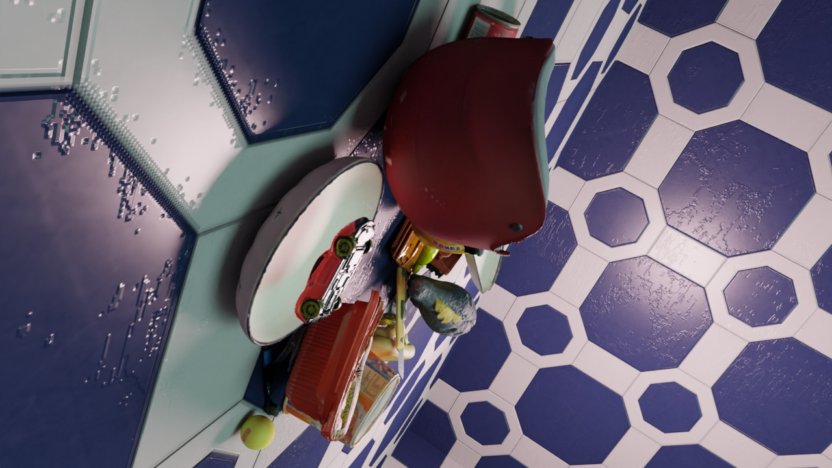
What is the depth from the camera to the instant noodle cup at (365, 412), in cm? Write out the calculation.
Edges: (372, 353), (316, 428)
Physical size parallel to the image plane ≈ 13.5 cm
Apparent size = √((372 − 316)² + (428 − 353)²) = 94 px
Focal length ≈ 600 px
Depth = focal length × physical size ÷ apparent size = 600 × 13.5 ÷ 94 = 86.2 cm
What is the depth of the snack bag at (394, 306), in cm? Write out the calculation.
Edges: (394, 293), (394, 319)
Physical size parallel to the image plane ≈ 4.9 cm
Apparent size = 319 − 293 = 26 px
Depth = focal length × physical size ÷ apparent size = 600 × 4.9 ÷ 26 = 113.1 cm
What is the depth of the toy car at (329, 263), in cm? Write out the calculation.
Edges: (363, 217), (306, 323)
Physical size parallel to the image plane ≈ 10.6 cm
Apparent size = √((363 − 306)² + (323 − 217)²) = 120 px
Depth = focal length × physical size ÷ apparent size = 600 × 10.6 ÷ 120 = 53.0 cm
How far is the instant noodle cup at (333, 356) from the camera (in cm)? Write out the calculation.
Edges: (375, 290), (332, 441)
Physical size parallel to the image plane ≈ 18.7 cm
Apparent size = √((375 − 332)² + (441 − 290)²) = 157 px
Depth = focal length × physical size ÷ apparent size = 600 × 18.7 ÷ 157 = 71.5 cm
